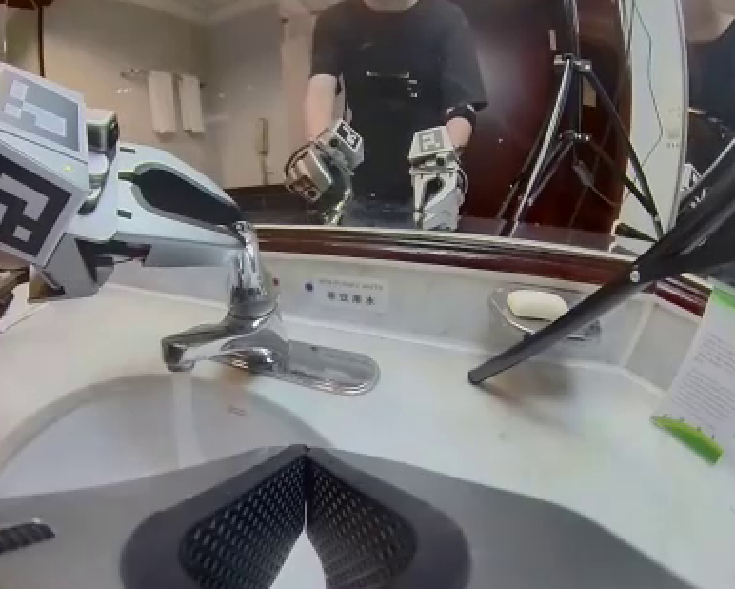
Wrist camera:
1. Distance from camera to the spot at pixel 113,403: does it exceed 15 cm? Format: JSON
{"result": true}
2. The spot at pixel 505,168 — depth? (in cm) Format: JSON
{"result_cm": 125.1}
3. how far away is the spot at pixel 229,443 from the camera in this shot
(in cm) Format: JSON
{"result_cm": 22.8}
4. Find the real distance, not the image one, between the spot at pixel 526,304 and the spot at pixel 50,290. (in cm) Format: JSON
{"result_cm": 38.2}
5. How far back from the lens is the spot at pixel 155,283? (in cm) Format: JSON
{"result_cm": 45.6}
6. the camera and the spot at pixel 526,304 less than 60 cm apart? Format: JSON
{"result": true}
